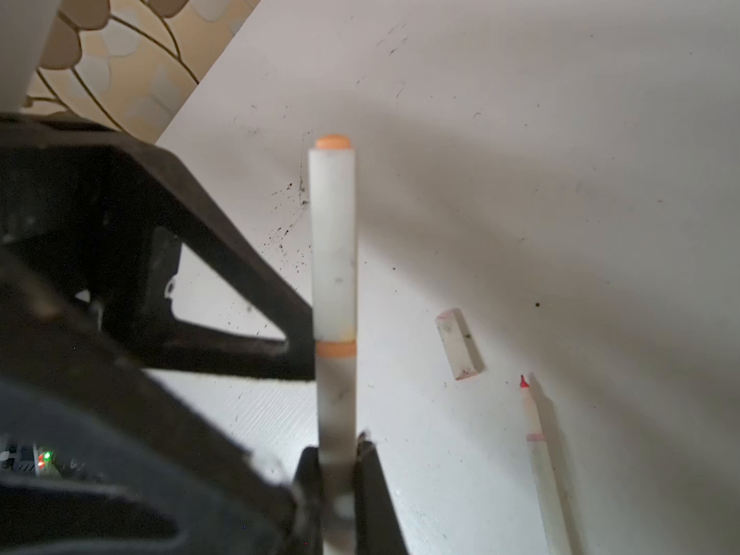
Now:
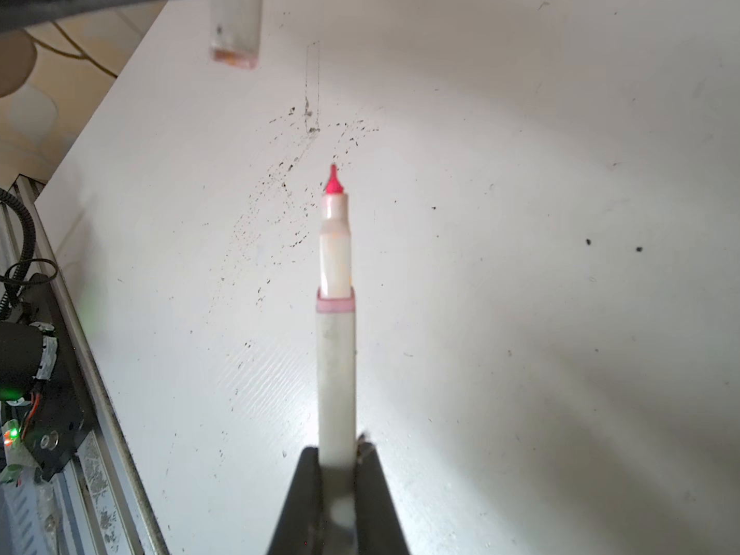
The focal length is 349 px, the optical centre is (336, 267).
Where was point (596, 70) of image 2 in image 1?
[511, 166]
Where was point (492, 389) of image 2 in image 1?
[432, 413]
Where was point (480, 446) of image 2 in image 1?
[422, 459]
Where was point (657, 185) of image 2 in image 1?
[551, 255]
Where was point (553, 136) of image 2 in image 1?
[480, 215]
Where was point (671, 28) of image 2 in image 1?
[563, 137]
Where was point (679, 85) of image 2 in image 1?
[568, 181]
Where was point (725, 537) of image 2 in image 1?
[589, 525]
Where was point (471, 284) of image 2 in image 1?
[419, 330]
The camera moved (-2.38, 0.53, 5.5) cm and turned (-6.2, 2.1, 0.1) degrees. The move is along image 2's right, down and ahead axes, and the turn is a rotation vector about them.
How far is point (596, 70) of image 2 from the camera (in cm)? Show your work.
In image 1: (511, 166)
Lens distortion: small, but non-square pixels can throw off triangulation
Depth ≈ 18.3 cm
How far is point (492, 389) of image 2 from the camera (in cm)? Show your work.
In image 1: (432, 413)
Lens distortion: small, but non-square pixels can throw off triangulation
Depth ≈ 16.4 cm
